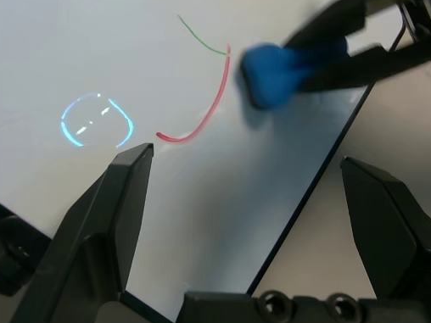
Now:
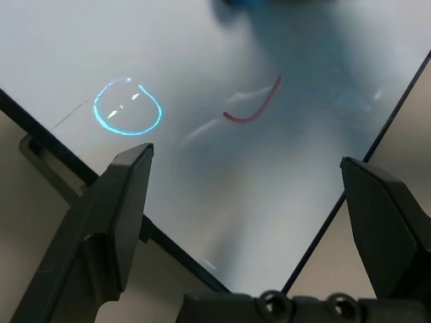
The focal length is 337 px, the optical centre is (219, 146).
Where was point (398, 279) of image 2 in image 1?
on the gripper
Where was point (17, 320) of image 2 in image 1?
on the gripper
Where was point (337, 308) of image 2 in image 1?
on the gripper
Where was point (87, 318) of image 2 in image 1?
on the gripper
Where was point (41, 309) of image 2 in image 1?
on the gripper
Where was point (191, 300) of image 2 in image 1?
on the gripper
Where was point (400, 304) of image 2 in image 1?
on the gripper
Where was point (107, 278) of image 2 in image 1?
on the gripper
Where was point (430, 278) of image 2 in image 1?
on the gripper
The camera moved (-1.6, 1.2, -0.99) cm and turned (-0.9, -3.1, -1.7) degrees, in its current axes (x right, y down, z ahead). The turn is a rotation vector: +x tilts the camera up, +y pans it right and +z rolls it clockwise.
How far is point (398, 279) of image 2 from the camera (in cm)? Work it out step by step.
Same point in image 1: it moves with the camera, so can't triangulate
Depth by eye ≈ 8.4 cm
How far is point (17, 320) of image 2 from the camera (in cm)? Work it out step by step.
Same point in image 1: it moves with the camera, so can't triangulate
Depth by eye ≈ 5.7 cm
